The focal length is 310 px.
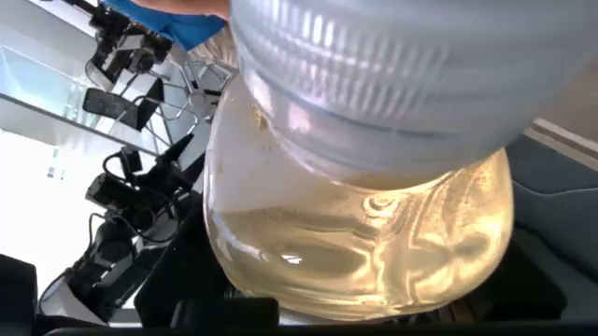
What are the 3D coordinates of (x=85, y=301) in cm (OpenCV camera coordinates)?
(-32.4, 20.4, 45.8)

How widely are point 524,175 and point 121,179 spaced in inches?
43.41

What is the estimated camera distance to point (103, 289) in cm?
47.2

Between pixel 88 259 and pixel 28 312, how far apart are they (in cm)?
31.5

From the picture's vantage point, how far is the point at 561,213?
859 mm

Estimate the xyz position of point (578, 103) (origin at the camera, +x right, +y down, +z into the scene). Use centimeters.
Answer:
(35.0, -8.0, 37.8)

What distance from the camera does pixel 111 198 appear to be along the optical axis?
0.470m

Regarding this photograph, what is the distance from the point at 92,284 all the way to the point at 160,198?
0.161 metres

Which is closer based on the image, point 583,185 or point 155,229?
point 155,229

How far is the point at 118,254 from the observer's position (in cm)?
48.0

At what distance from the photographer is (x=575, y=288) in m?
0.794

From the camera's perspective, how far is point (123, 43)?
1204 millimetres

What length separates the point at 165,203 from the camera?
51.3 centimetres

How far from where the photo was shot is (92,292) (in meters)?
0.463

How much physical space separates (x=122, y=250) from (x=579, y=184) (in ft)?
3.757

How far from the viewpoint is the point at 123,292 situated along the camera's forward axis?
490 mm

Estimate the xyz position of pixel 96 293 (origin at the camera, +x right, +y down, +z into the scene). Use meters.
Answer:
(-0.313, 0.197, 0.467)

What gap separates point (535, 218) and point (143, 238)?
103.6 cm

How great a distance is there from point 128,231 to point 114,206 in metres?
0.045
